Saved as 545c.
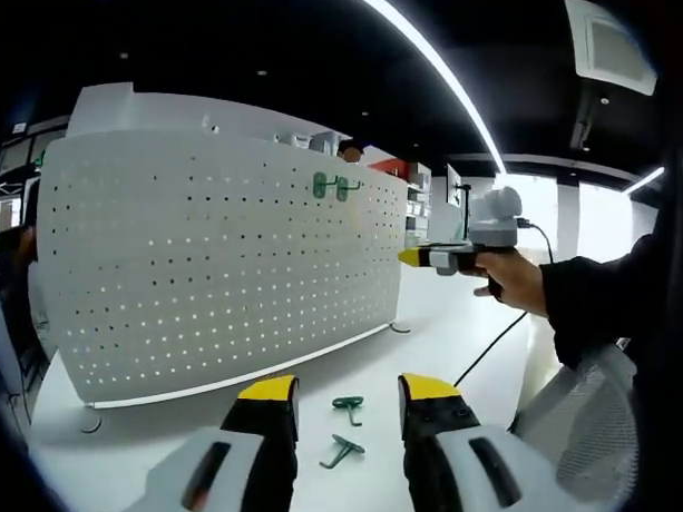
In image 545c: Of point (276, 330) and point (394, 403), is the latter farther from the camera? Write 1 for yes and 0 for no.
0
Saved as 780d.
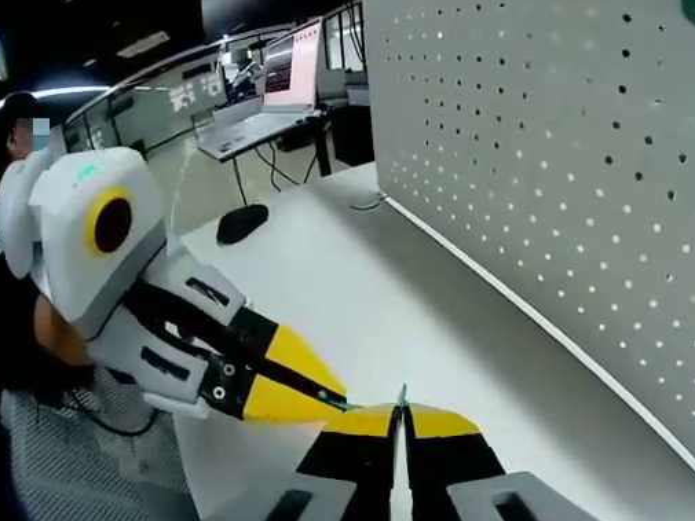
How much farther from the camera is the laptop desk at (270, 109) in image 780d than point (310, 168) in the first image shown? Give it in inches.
16.5 inches
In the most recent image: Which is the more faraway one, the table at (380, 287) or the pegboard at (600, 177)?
the table
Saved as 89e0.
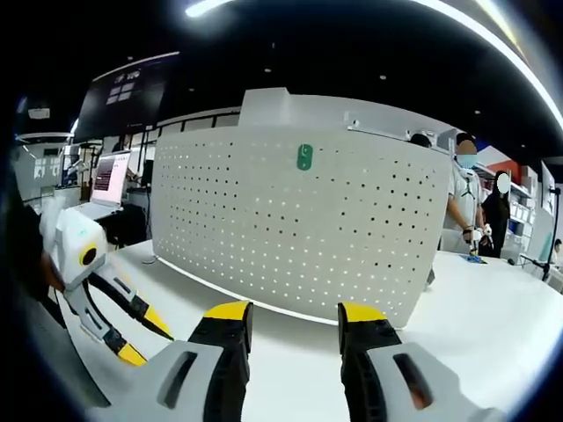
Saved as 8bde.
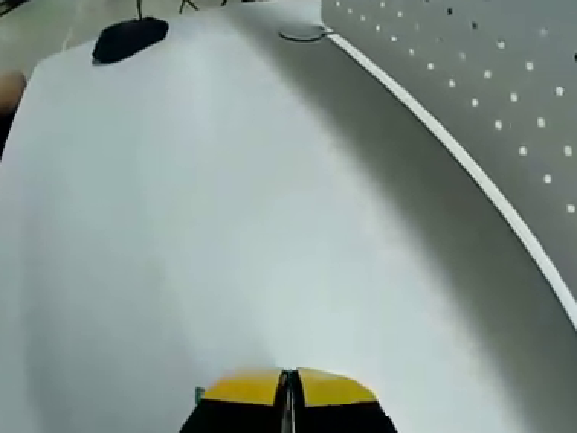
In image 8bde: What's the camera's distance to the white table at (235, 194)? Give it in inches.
7.9 inches
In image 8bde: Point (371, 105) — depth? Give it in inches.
10.5 inches
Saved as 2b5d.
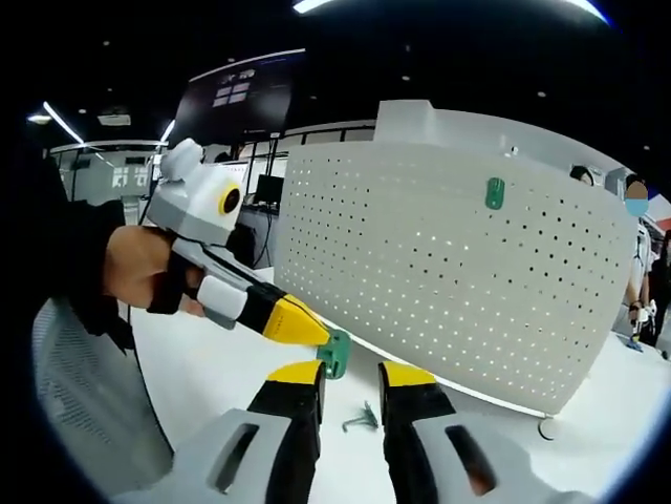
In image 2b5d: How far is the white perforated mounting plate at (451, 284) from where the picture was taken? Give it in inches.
11.8 inches
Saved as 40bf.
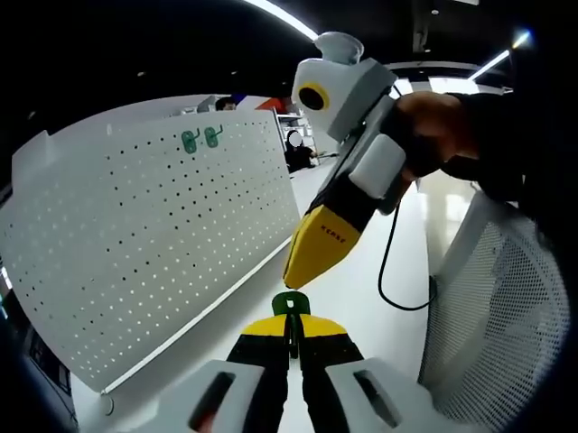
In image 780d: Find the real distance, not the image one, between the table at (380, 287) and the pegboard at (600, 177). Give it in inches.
9.7 inches
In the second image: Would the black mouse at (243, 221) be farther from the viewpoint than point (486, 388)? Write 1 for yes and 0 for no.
1
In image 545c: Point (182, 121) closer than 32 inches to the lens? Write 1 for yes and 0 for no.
0
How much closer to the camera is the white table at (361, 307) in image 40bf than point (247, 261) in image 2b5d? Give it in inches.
90.8 inches
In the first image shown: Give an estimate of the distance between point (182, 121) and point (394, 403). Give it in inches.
121.2 inches
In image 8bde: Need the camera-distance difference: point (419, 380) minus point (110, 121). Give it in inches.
-4.1 inches
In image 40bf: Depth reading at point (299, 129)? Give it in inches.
163.5 inches
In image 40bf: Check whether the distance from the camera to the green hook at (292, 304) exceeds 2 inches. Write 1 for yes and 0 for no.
1
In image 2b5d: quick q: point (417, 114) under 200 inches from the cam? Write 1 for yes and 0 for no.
1
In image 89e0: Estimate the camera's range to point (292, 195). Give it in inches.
12.7 inches
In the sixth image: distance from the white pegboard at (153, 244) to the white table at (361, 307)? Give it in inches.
13.7 inches
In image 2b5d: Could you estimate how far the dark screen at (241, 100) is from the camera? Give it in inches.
21.4 inches
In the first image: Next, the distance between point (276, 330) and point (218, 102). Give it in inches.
120.0 inches
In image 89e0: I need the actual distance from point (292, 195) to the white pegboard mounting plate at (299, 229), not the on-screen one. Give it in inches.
2.4 inches
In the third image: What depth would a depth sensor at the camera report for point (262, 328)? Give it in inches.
11.9 inches
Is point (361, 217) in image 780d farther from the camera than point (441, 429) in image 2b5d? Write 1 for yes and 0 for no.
1
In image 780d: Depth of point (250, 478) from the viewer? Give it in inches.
7.0 inches
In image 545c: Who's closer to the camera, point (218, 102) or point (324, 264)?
point (324, 264)
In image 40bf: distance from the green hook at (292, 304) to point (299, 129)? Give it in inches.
183.4 inches
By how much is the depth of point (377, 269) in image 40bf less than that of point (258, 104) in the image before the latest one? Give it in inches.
8.1 inches
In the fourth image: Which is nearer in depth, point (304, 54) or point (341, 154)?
point (341, 154)
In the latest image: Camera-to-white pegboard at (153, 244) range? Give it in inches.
9.9 inches
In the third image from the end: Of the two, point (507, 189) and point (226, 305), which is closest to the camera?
point (226, 305)
